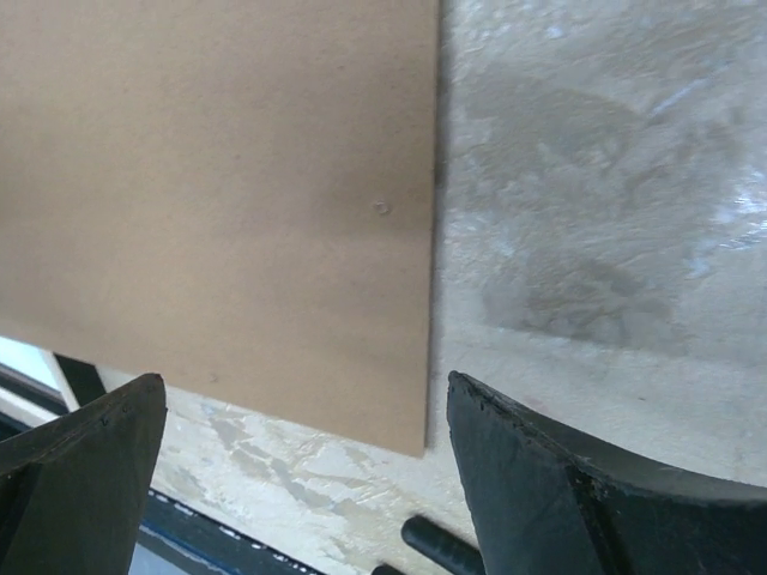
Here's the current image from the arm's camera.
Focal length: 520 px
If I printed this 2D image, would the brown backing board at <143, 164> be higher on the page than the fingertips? yes
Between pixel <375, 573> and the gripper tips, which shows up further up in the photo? the gripper tips
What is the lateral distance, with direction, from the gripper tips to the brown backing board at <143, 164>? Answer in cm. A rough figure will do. 6 cm to the left
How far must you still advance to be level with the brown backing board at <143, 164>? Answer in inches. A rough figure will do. 4 in
